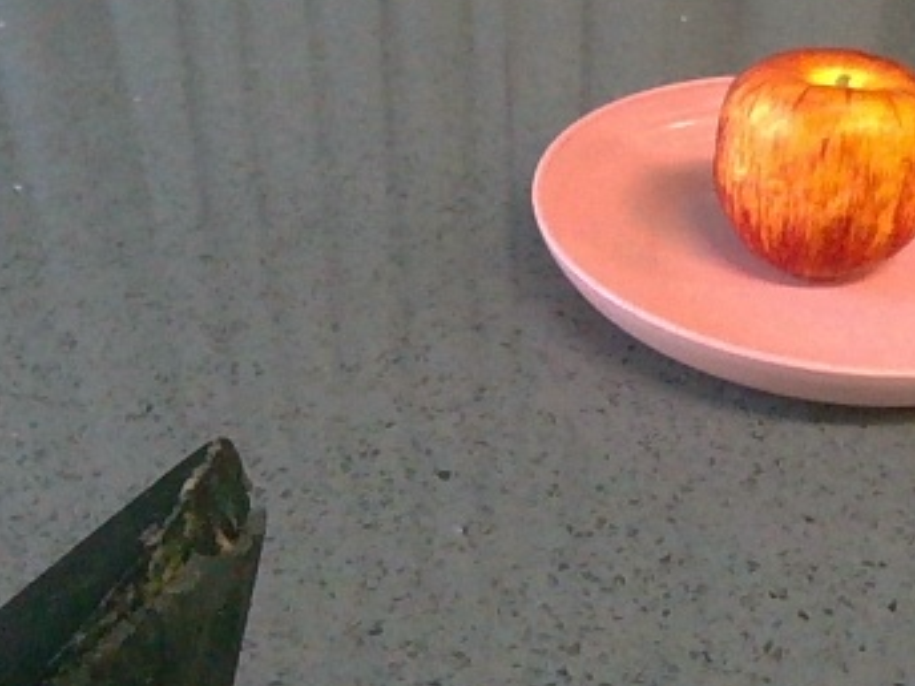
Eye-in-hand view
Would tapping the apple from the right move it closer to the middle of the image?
yes

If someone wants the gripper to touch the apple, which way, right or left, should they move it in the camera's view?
right

